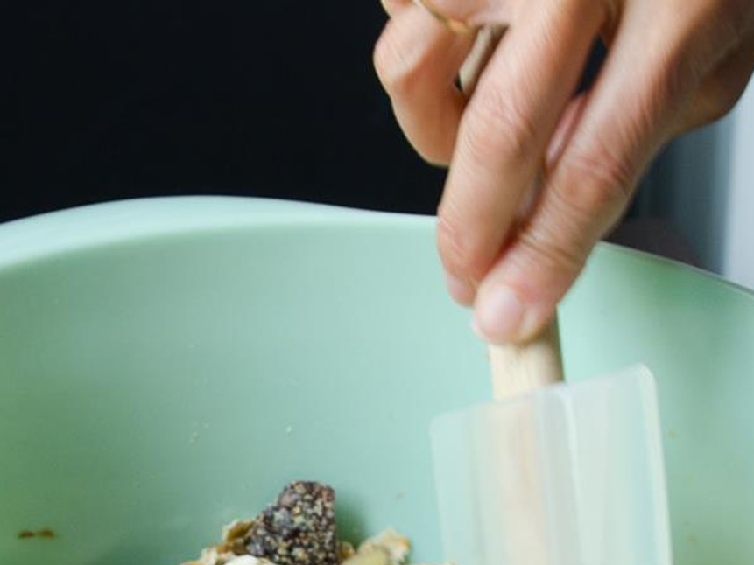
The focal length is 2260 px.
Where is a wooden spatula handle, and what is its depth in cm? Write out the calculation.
Location: (545, 346)
Opposite edges: (478, 32), (530, 387)
Span in the image = sqrt((530 - 478)^2 + (387 - 32)^2) = 359 px
True span: about 8.5 cm
Distance from the camera = focal length * true span / span in the image = 2260 * 8.5 / 359 = 53.5 cm
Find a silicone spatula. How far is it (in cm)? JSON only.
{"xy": [567, 551], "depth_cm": 54.2}
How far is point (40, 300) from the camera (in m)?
0.609
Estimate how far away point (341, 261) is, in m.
0.612
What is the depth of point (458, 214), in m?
0.513
